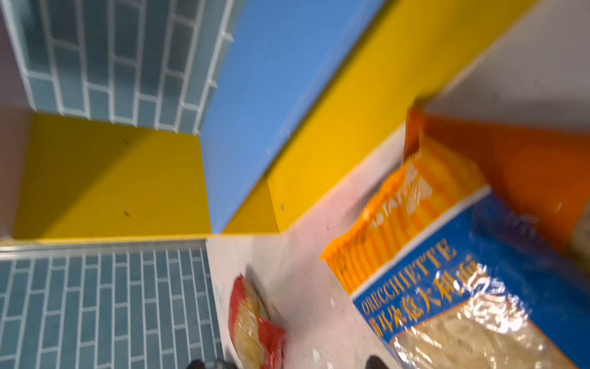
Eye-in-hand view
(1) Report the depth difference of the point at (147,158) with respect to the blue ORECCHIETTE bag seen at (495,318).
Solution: 11.7 inches.
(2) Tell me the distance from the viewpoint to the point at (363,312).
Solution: 10.5 inches.
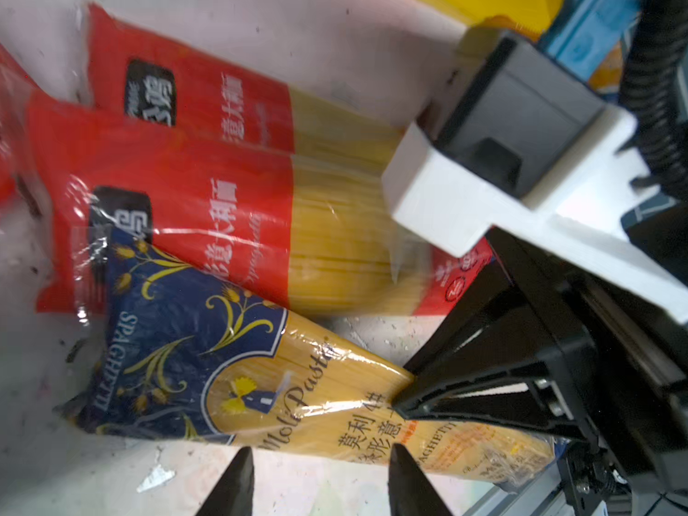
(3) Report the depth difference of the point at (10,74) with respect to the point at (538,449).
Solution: -2.4 inches.
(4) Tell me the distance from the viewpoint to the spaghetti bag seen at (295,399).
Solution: 5.0 inches.
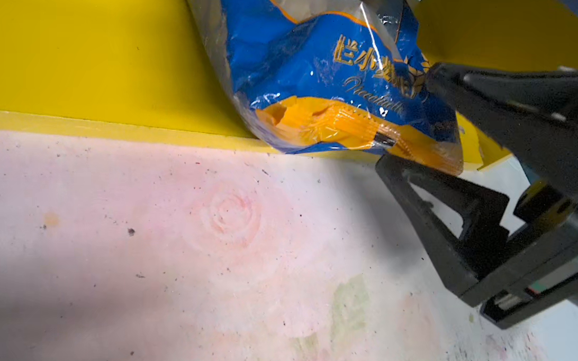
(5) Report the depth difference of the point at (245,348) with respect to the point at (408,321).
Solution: -3.1 inches.
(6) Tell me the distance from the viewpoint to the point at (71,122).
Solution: 6.1 inches.
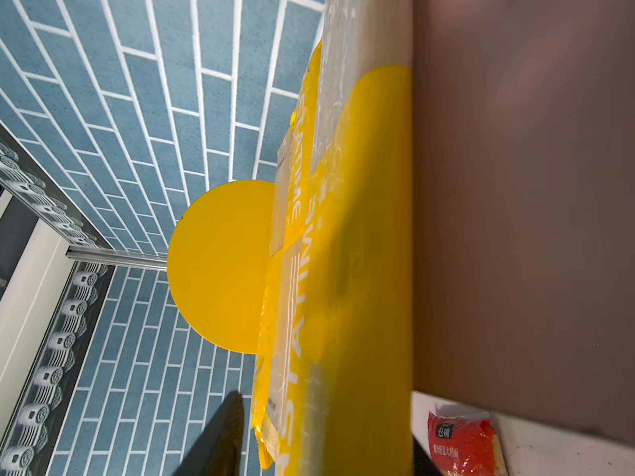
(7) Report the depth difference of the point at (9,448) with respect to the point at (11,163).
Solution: 4.1 inches.
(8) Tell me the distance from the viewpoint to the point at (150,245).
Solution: 28.4 inches.
